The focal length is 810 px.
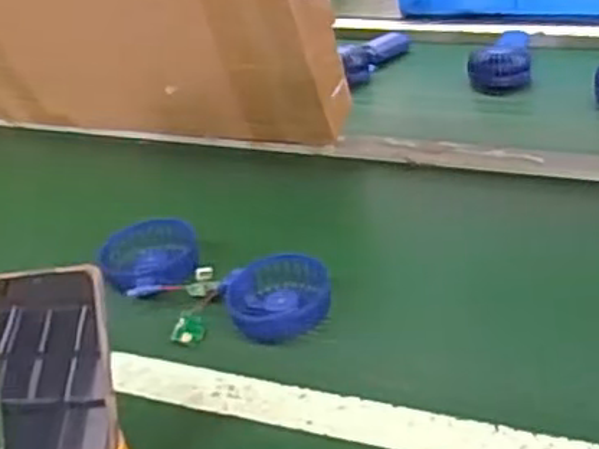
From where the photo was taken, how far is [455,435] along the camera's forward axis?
585mm

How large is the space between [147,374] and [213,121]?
1.223 ft

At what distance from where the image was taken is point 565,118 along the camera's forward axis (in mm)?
986

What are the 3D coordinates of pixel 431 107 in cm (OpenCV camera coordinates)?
(18.2, -16.1, 107.7)

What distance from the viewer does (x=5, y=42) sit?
3.398 feet

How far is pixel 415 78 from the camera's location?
1120 mm

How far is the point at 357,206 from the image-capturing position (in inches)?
38.55

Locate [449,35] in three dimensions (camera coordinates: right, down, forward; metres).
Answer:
(0.231, -0.289, 1.186)

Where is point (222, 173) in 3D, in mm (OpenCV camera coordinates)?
(-90, -70, 1059)

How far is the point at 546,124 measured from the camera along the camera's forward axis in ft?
3.253

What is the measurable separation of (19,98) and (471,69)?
595mm

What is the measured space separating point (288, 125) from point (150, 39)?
0.585ft

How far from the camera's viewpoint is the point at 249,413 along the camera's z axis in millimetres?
643

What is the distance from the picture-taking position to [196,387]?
673mm

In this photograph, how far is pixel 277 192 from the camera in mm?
1028

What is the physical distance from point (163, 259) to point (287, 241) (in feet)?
0.882

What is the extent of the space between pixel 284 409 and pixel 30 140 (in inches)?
27.69
